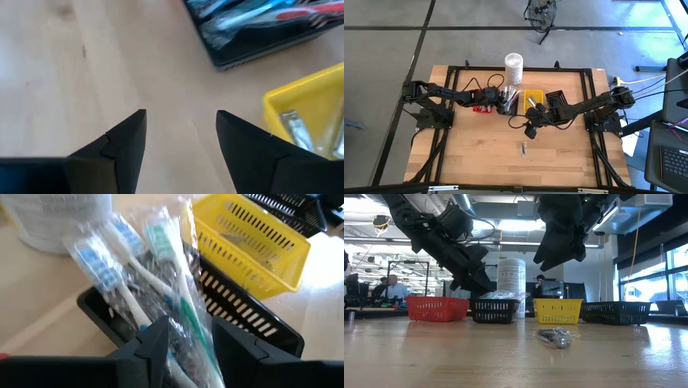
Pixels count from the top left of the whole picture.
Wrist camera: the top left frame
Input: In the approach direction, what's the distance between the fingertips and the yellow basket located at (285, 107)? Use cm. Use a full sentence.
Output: In the pointing direction, the distance still to close between the jaws and the yellow basket located at (285, 107) is 9.0 cm.
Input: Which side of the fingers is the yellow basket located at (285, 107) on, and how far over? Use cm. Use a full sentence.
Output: The left/right displacement of the yellow basket located at (285, 107) relative to the tool tip is 11.9 cm to the right.
